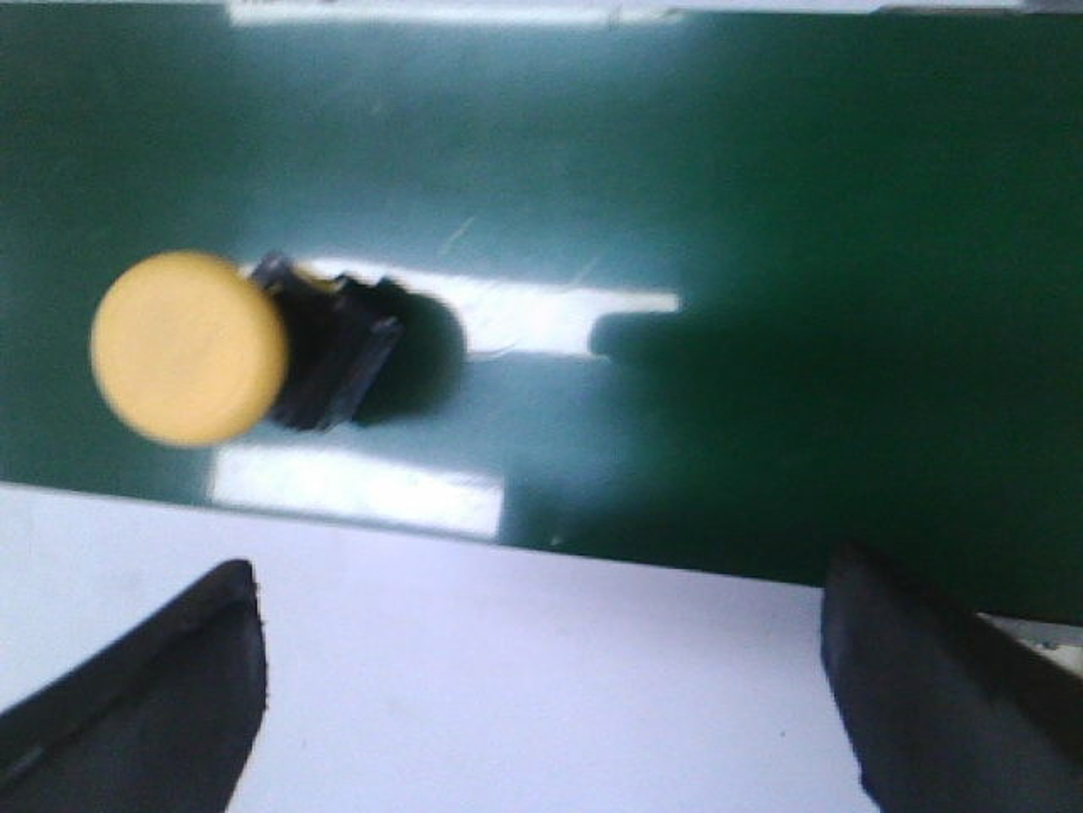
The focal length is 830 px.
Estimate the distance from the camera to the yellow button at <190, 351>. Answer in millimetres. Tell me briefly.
Approximately 172 mm.
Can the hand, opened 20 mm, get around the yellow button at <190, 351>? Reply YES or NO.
NO.
